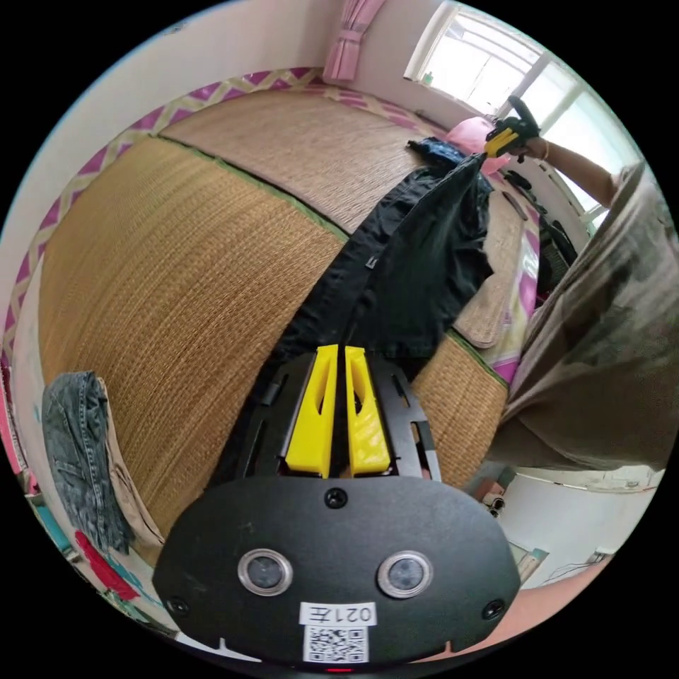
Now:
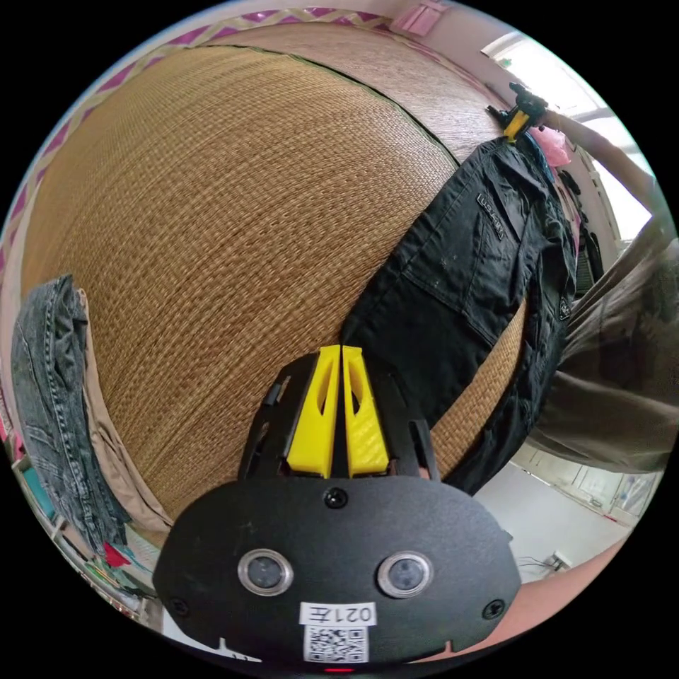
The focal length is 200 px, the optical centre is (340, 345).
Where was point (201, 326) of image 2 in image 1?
[174, 405]
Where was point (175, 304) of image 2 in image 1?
[159, 392]
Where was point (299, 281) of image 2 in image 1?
[221, 375]
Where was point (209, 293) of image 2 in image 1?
[176, 386]
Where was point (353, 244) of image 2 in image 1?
[250, 345]
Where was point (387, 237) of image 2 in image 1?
[273, 334]
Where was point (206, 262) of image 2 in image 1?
[172, 367]
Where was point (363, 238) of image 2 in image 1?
[257, 339]
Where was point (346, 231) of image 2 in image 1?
[245, 337]
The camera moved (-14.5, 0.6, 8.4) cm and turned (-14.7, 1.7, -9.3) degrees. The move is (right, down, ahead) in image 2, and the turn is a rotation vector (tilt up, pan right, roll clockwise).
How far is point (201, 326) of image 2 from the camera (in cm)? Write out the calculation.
Same point in image 1: (174, 405)
Lens distortion: too large to triangulate
Depth by eye ≈ 15.6 cm
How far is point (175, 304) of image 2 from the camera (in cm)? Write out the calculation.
Same point in image 1: (159, 392)
Lens distortion: too large to triangulate
Depth by eye ≈ 14.9 cm
